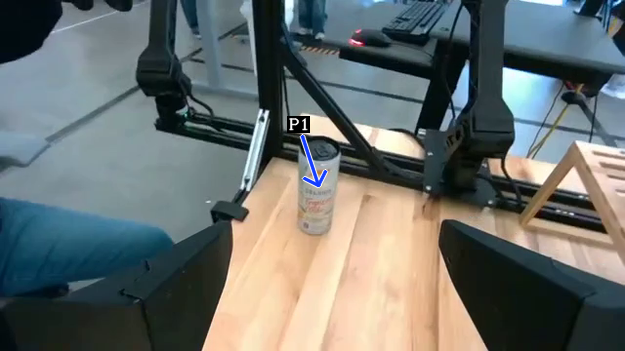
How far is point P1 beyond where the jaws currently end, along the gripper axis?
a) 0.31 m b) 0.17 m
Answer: a)
